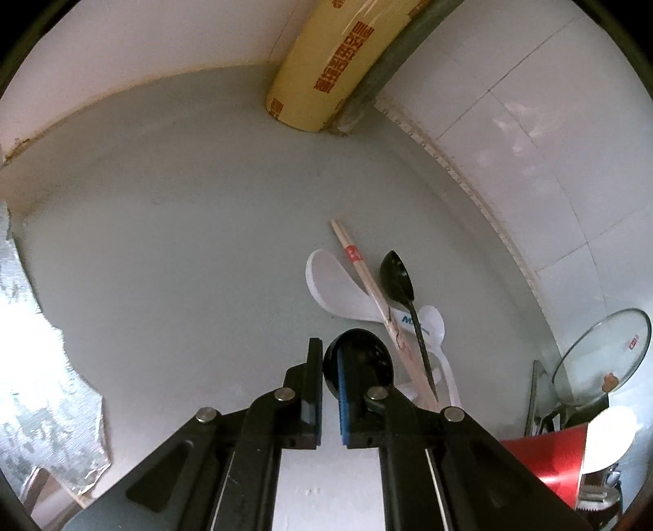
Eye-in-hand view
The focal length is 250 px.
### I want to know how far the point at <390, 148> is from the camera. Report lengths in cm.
34.4

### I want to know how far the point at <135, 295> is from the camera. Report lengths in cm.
12.5

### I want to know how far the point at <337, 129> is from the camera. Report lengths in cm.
28.8

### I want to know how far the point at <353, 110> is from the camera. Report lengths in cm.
26.3

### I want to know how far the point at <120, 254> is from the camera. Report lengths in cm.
12.6

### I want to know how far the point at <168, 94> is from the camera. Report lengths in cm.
14.8

